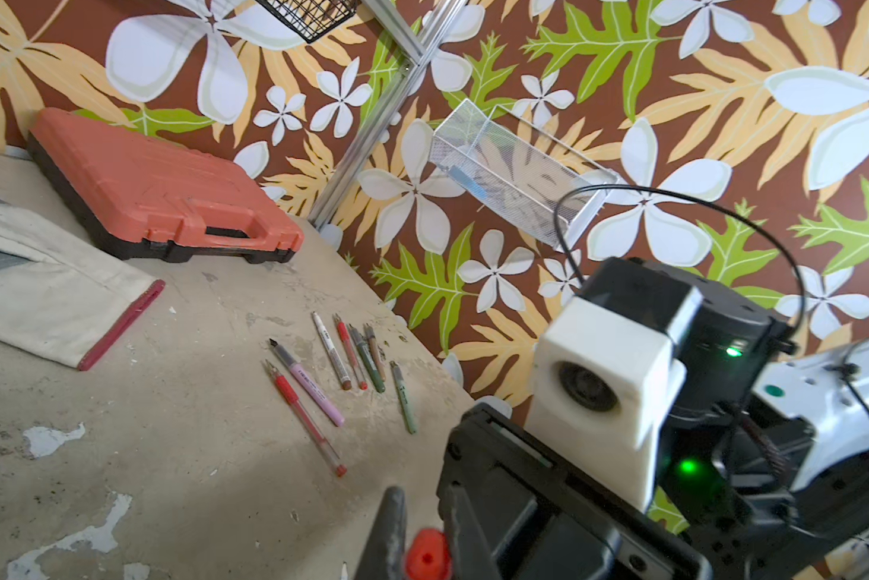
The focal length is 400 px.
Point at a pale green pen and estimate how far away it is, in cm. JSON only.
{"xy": [399, 381], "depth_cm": 56.8}
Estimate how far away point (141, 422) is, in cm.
29.3
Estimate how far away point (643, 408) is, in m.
0.106
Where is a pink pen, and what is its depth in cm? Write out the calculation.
Location: (296, 368)
Endpoints: (270, 339), (342, 424)
Size in the image = sqrt((342 - 270)^2 + (424 - 339)^2) = 111 px
Physical size: about 12.2 cm
Distance from the camera = focal length * physical size / size in the image = 400 * 12.2 / 111 = 44.0 cm
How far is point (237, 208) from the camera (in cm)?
52.6
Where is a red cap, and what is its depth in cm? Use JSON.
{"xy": [427, 559], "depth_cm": 7.3}
